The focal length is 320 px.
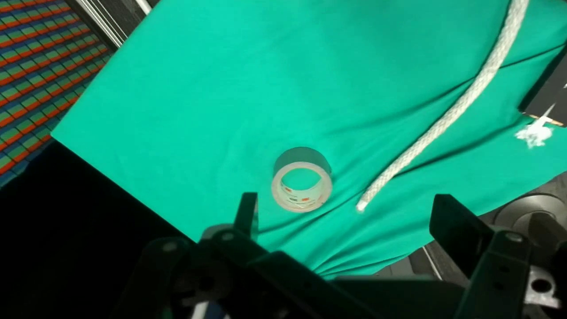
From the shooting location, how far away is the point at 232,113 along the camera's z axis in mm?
509

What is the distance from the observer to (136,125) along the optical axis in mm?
529

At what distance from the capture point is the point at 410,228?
1.980 feet

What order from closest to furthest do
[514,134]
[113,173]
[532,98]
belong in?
1. [532,98]
2. [514,134]
3. [113,173]

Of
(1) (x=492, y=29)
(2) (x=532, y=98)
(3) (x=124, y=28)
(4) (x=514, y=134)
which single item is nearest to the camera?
(1) (x=492, y=29)

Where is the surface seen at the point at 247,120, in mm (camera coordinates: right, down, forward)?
(-60, -64, 515)

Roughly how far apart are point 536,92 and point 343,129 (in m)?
0.270

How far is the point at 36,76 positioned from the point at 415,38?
0.967m

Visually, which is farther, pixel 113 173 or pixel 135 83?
pixel 113 173

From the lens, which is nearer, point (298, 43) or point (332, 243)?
point (298, 43)

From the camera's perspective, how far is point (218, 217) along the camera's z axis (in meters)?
0.629

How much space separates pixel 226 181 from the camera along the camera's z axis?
0.582 metres

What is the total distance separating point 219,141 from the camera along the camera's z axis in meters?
0.538

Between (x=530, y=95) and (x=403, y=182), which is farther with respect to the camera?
(x=403, y=182)

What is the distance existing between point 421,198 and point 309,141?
0.226 meters

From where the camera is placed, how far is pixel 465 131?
0.502 metres

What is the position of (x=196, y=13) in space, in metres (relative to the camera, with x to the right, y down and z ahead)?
(-0.119, -0.197, 0.434)

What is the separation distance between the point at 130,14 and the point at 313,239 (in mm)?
1157

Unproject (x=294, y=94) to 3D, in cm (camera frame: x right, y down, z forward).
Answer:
(1.4, -10.0, 48.9)

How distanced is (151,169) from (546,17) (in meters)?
0.625

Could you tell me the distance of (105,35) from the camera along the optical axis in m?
1.215

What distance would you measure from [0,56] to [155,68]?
645 millimetres

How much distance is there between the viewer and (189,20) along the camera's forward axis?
1.438 ft
